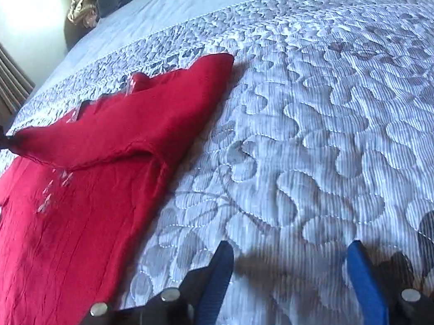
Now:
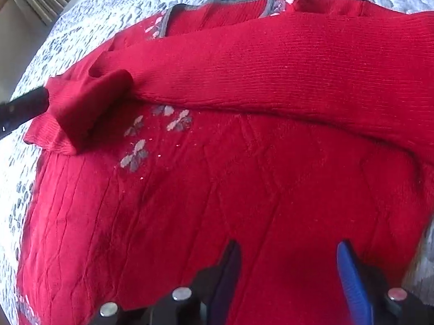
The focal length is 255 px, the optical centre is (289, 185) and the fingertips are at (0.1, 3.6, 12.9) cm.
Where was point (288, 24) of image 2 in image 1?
[126, 102]
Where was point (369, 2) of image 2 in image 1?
[182, 69]
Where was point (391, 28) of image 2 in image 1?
[180, 83]
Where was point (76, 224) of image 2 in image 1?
[13, 253]
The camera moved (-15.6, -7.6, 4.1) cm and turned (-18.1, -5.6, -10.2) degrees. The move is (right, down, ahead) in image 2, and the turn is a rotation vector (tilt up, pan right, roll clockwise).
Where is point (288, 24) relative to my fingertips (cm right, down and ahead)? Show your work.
In image 1: (126, 102)
Lens distortion: too large to triangulate
Estimated depth ≈ 19.3 cm
Right of the camera ≈ -0.1 cm
Down from the camera ≈ -14.2 cm
From the fingertips = (right, down, depth) - fingertips = (-0.1, -14.2, 19.3) - (0.1, 3.6, 12.9) = (-0.2, -17.8, 6.4) cm
Is that point where the fingertips would close? no
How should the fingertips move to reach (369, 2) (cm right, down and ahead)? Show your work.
In image 1: (182, 69)
Lens distortion: too large to triangulate
Estimated depth ≈ 19.3 cm
Right of the camera ≈ 7.8 cm
Down from the camera ≈ -17.9 cm
From the fingertips = (right, down, depth) - fingertips = (7.8, -17.9, 19.3) - (0.1, 3.6, 12.9) = (7.7, -21.5, 6.4) cm
Is that point where the fingertips would close? no
